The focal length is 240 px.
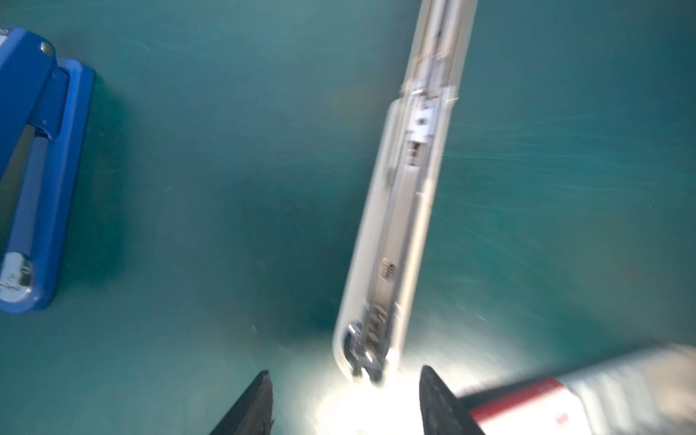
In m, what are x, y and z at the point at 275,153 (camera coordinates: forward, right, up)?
(0.154, -0.043, 0.046)

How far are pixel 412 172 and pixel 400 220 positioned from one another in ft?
0.088

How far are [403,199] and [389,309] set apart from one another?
5.9cm

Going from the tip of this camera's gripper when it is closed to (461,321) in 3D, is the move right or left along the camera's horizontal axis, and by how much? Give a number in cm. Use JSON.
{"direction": "right", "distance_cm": 7.0}

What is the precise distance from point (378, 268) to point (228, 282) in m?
0.092

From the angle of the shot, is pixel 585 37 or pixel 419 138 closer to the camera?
pixel 419 138

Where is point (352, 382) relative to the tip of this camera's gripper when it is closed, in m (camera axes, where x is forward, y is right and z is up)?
(0.049, 0.006, -0.032)

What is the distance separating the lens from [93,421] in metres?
0.150

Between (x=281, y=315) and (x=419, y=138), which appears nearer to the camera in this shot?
(x=419, y=138)

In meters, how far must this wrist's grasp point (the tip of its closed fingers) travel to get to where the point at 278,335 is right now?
0.066

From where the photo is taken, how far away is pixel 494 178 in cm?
14.6

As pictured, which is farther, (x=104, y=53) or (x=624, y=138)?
(x=104, y=53)

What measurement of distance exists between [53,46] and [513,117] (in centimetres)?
30.7

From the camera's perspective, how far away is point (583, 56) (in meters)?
0.148

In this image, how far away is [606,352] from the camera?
0.137 metres

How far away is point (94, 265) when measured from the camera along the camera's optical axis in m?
0.156

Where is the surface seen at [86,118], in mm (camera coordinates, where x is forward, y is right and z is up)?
(162, -171, 71)

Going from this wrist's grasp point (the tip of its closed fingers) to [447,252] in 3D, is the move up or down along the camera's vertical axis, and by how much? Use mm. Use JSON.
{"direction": "up", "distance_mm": 39}

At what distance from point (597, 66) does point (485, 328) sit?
0.532ft

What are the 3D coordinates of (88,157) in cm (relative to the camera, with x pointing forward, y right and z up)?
(16.1, -16.9, 4.6)

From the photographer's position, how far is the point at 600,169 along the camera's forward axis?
0.144 m

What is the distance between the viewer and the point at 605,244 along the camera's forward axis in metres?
0.141

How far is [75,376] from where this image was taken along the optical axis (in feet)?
0.499

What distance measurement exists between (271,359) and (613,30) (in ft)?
0.913

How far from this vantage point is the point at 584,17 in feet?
0.491
